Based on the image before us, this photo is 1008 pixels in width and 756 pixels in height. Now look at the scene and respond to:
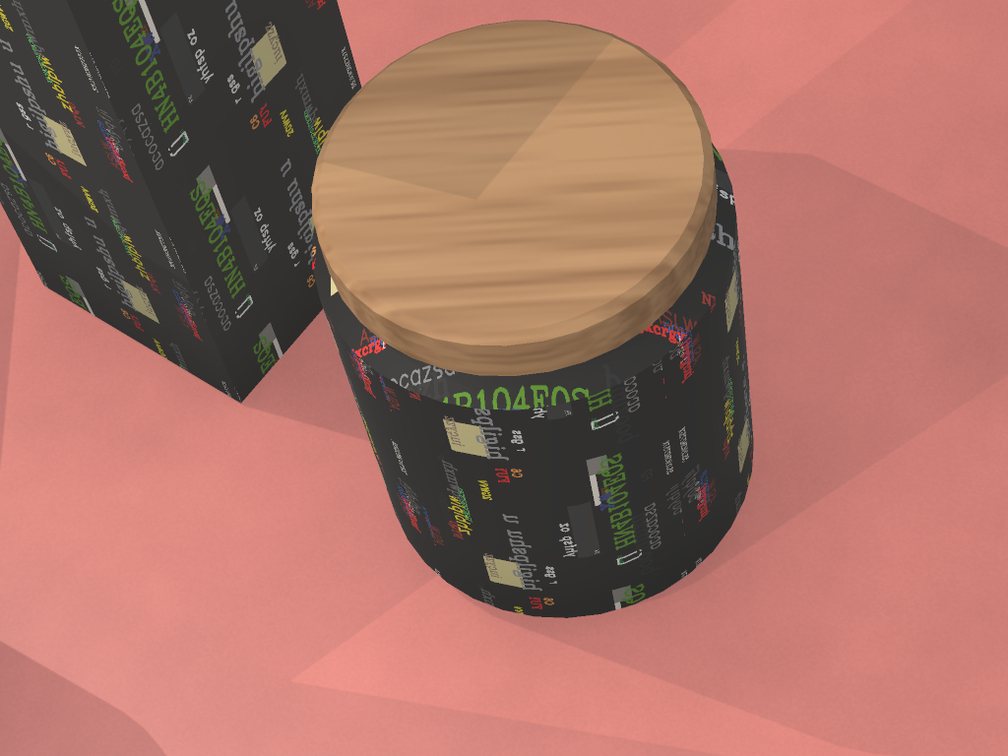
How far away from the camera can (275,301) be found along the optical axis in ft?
1.88

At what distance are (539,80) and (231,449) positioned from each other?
151 mm

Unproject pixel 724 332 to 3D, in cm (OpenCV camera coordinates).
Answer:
(4.6, -1.0, 47.9)

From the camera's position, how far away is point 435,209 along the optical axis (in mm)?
460

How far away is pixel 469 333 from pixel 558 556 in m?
0.08

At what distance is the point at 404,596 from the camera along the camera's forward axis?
54.9cm

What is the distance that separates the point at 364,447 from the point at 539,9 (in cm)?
14.6

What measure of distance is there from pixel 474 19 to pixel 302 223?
0.11 meters

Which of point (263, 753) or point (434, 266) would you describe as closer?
point (434, 266)

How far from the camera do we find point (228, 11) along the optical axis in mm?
502

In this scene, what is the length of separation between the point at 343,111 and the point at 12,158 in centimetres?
11.0

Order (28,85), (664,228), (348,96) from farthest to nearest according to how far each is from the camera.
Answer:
(348,96), (28,85), (664,228)

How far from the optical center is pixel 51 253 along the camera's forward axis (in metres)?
0.59

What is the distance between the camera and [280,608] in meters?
0.55

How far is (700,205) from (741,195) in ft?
0.49

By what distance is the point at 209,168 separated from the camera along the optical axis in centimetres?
52.3

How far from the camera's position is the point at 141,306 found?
574 millimetres

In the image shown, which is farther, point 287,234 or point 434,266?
point 287,234

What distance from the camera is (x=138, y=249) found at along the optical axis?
542 mm

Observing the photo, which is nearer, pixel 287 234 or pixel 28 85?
pixel 28 85

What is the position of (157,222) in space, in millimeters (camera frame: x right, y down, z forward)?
(-79, -35, 520)

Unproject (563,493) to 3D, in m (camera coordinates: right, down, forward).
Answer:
(0.013, 0.024, 0.485)

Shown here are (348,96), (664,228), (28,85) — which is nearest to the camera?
(664,228)
